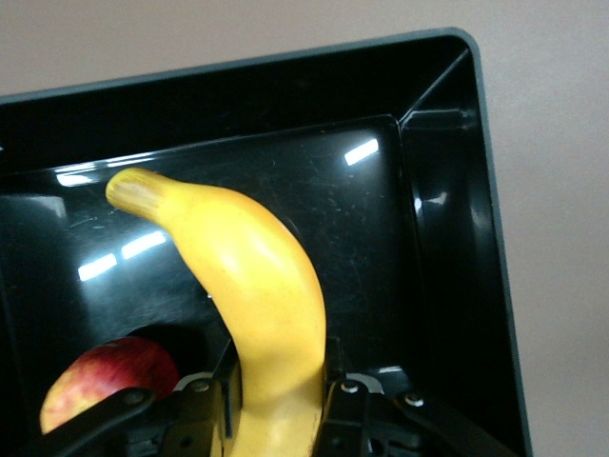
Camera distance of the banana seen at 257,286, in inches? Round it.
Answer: 5 in
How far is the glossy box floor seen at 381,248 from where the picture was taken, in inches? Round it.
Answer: 10 in
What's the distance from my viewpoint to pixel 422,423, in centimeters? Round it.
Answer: 10 cm
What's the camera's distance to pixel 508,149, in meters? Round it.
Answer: 0.26 m
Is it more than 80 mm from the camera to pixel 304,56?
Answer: yes
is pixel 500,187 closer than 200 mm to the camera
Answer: no
